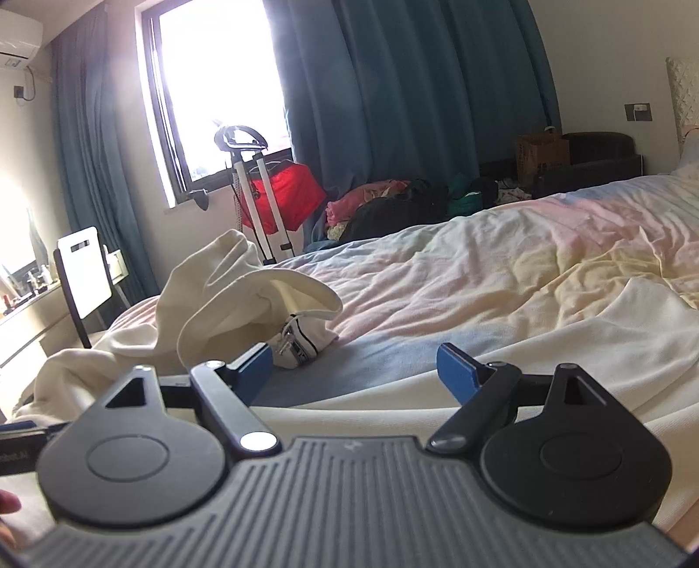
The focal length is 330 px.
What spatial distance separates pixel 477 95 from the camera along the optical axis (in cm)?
152.6

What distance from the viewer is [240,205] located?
1.254 meters

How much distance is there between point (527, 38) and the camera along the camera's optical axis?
1.404m

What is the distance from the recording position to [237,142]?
3.558ft

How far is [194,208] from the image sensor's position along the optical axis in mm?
1666

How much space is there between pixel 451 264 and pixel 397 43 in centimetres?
149.7

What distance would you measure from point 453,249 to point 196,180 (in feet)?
5.576

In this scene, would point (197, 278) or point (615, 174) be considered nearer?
point (197, 278)

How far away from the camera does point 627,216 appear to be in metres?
0.473

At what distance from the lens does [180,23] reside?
1384 mm

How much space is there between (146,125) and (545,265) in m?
2.042

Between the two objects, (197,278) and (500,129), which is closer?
(197,278)

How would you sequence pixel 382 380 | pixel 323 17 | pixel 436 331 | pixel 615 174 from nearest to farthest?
pixel 382 380 → pixel 436 331 → pixel 615 174 → pixel 323 17

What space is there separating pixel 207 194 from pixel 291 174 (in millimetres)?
647

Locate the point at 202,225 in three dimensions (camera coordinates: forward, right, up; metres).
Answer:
(1.693, -0.871, 0.267)

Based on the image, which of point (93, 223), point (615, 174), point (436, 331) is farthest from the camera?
point (93, 223)

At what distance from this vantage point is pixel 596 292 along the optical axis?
1.094 feet

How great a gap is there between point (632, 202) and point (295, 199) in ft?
4.019

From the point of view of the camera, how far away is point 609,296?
0.316 m

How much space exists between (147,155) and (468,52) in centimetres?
193.5

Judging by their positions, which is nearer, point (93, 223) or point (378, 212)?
point (378, 212)

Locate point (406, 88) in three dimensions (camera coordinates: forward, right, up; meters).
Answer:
(1.493, 0.264, 0.959)

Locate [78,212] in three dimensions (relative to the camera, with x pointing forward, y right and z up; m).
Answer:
(1.446, -1.718, 0.373)
